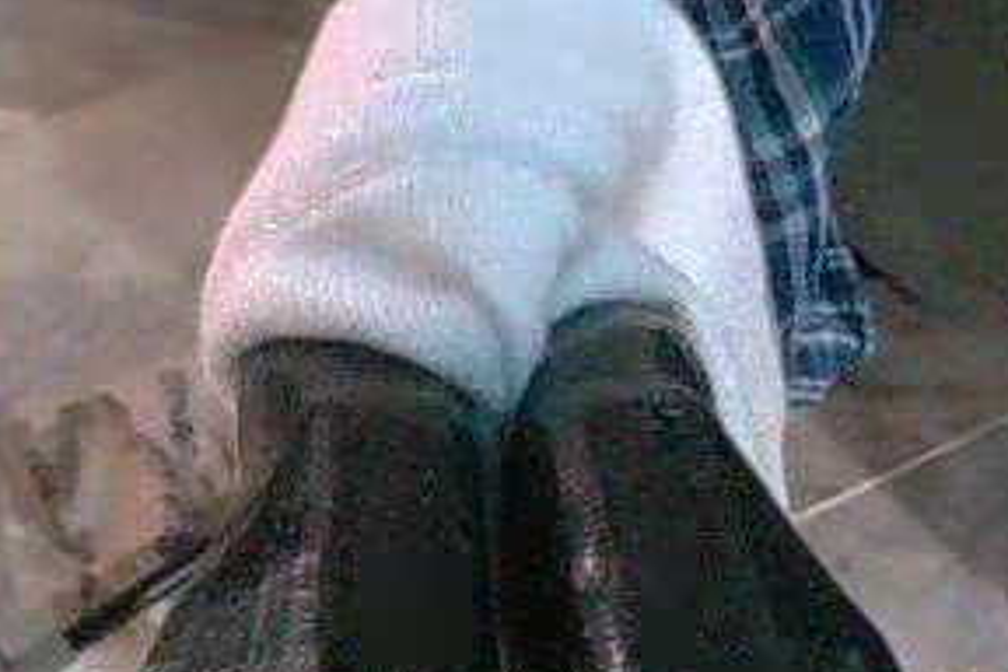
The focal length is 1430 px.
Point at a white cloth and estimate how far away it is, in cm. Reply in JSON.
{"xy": [505, 152], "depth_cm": 9.4}
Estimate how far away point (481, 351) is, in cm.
8.0
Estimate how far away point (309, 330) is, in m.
0.085
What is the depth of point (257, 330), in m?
0.088
